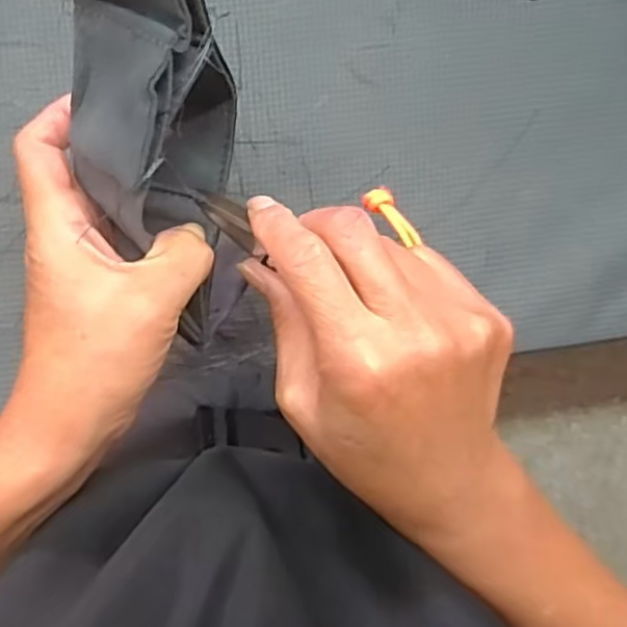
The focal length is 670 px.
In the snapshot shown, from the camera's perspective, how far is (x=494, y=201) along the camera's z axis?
37.0 centimetres

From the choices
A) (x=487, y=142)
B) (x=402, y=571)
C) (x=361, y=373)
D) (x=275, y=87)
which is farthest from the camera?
(x=487, y=142)

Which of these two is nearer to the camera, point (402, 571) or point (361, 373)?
point (361, 373)

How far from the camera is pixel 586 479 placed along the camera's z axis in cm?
143.5

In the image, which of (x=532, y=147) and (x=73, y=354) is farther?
(x=532, y=147)

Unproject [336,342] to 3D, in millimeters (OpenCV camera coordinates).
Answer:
(6, 8, 210)

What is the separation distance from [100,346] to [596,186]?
0.941 ft

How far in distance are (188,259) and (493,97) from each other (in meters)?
0.215

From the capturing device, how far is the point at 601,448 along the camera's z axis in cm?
141.0

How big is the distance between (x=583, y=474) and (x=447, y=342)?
133.1cm

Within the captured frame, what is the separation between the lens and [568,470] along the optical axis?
1.433 m

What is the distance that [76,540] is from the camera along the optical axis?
9.46 inches

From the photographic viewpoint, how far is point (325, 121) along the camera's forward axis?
338 mm

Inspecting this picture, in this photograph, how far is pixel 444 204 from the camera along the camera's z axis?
1.200 feet

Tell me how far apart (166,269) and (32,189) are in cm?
5.7

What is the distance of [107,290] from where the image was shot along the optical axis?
0.213 m

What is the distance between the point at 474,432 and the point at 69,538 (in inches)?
5.62

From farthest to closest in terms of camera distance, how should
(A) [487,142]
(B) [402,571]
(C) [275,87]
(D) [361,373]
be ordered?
(A) [487,142] > (C) [275,87] > (B) [402,571] > (D) [361,373]

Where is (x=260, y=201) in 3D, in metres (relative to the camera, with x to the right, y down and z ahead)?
(-0.020, -0.041, 0.242)

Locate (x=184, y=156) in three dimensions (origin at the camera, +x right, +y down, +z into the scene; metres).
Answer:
(-0.048, -0.058, 0.239)

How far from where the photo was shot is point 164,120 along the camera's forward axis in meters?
0.193

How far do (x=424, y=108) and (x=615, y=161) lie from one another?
110mm
